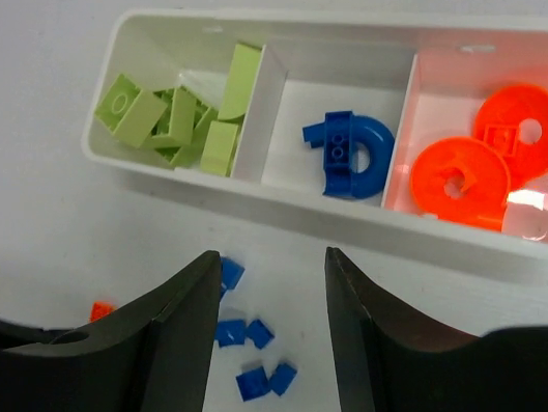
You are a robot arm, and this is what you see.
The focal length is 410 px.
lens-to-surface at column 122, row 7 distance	13.5 inches
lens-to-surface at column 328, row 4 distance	10.7 inches
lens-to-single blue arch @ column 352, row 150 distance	8.9 inches
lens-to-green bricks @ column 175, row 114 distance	9.7 inches
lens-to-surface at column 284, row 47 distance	9.3 inches
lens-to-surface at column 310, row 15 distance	8.1 inches
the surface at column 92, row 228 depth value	12.6 inches
